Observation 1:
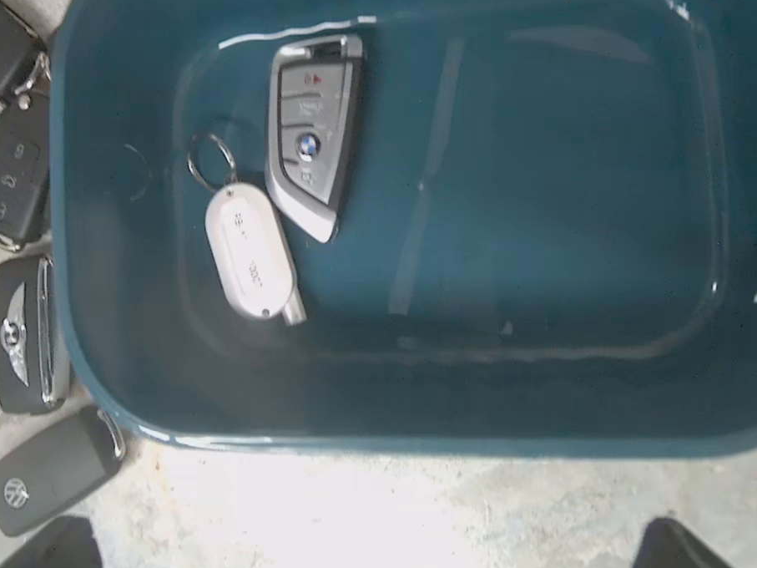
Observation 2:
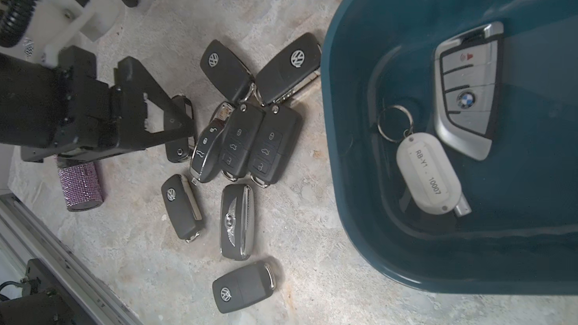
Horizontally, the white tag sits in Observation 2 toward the right.
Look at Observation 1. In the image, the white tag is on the left.
